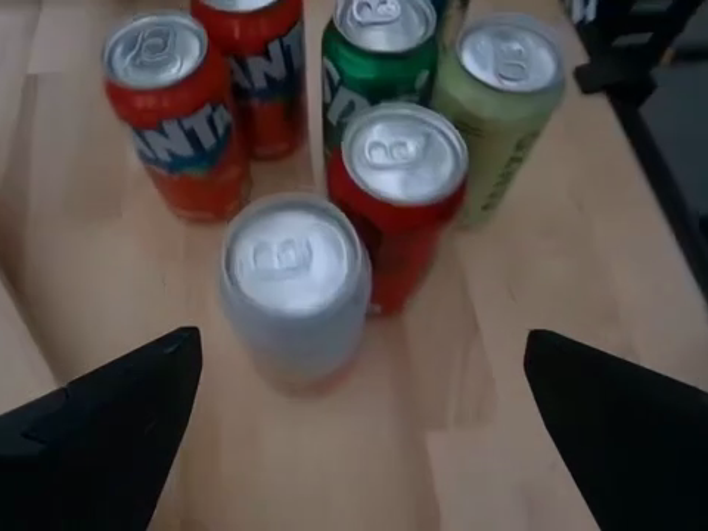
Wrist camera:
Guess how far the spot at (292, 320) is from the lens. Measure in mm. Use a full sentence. The estimated depth of the spot at (292, 320) from the camera is 180 mm.
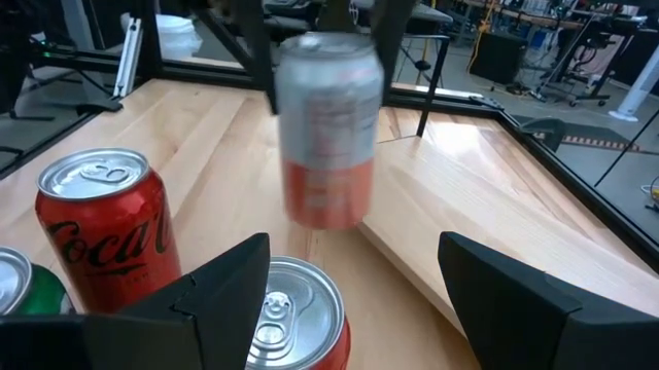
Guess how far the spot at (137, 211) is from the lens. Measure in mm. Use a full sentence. The estimated depth of the spot at (137, 211) from the camera is 194 mm.
